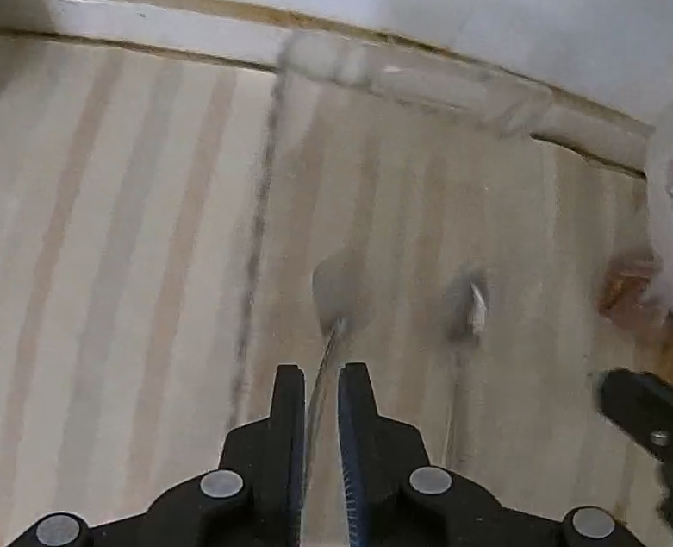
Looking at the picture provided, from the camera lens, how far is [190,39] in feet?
0.984

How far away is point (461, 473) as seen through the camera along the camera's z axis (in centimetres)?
29.3

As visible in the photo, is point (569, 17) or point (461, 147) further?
point (461, 147)

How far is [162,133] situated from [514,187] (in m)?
0.230

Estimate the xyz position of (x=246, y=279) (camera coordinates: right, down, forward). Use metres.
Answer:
(-0.050, 0.004, 0.292)

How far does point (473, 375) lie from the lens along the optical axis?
30.7cm

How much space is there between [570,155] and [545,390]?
0.554ft

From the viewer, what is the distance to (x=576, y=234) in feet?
1.122

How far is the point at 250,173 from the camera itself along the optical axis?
0.999ft

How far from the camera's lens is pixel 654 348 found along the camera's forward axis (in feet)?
1.111

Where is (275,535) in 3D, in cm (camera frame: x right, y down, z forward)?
(-0.9, 4.0, 7.3)

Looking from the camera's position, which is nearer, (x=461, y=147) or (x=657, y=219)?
(x=657, y=219)

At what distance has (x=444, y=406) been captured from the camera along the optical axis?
0.982ft

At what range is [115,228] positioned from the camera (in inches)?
11.10

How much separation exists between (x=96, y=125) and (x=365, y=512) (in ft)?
0.954

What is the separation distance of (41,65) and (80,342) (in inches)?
7.26

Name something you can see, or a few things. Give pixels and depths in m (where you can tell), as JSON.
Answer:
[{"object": "metal spoon", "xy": [336, 307], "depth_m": 0.298}, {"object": "clear plastic tray", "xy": [420, 86]}]

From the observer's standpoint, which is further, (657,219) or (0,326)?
(657,219)
